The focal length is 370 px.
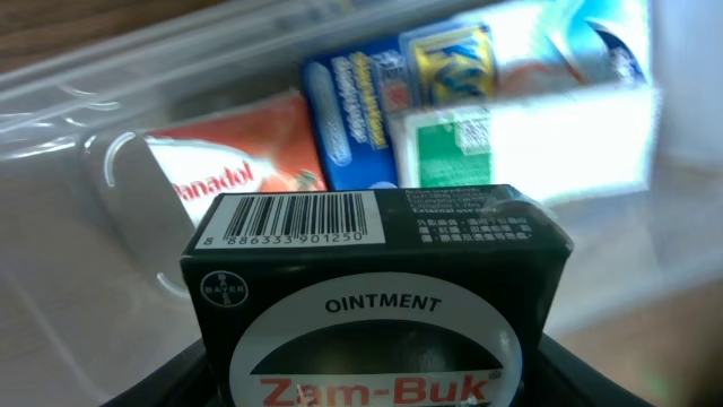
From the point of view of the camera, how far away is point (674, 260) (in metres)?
0.262

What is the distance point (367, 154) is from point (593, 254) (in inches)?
7.23

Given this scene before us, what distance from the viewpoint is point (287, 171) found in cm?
16.4

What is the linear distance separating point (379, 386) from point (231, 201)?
0.146ft

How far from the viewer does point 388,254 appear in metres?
0.057

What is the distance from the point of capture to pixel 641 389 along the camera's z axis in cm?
29.5

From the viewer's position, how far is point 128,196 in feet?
0.645

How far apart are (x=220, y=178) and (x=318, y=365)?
0.378ft

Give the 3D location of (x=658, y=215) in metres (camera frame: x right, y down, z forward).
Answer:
(0.201, 0.008, 0.248)

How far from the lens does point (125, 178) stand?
0.194 meters

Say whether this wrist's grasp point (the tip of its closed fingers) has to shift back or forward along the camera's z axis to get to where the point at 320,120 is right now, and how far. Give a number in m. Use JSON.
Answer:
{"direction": "forward", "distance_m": 0.071}

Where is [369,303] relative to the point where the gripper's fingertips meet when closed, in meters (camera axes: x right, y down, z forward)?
(0.002, -0.017, -0.035)

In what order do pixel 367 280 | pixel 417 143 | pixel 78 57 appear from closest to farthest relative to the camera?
pixel 367 280 < pixel 417 143 < pixel 78 57

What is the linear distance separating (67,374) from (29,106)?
15.7 centimetres

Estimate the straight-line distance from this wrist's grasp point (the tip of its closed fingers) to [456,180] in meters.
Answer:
0.088

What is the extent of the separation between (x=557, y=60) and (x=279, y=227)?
0.555 feet

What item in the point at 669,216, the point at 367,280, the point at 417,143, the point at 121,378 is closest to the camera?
the point at 367,280

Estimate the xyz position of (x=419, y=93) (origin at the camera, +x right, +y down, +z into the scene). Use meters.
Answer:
(0.026, -0.051, 0.168)

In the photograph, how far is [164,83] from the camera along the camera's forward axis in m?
0.185

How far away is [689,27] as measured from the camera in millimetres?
213

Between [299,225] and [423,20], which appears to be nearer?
[299,225]

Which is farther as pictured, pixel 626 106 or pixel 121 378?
pixel 121 378

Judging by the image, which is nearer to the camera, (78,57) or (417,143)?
(417,143)

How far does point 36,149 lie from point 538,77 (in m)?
0.252

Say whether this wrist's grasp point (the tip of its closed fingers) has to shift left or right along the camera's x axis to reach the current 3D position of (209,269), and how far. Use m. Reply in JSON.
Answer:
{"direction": "left", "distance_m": 0.023}

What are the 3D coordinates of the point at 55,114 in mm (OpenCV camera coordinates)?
(-154, -45, 182)

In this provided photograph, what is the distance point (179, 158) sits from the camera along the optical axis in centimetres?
15.5
